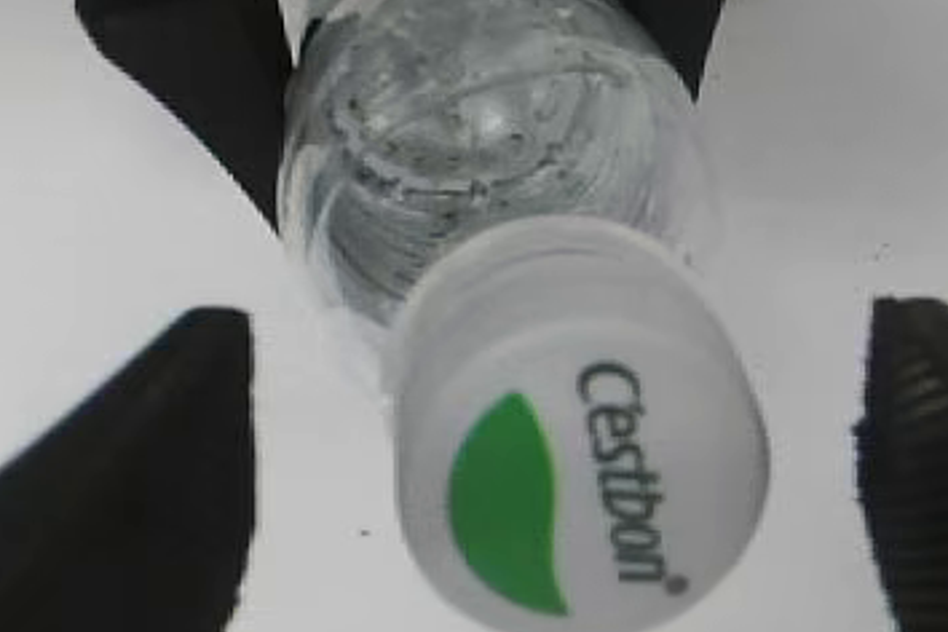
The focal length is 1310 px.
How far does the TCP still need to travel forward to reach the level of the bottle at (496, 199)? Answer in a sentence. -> Looking down the gripper's axis, the fingertips are behind the bottle at (496, 199) by 31 mm.
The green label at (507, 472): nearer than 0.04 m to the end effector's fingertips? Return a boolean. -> True
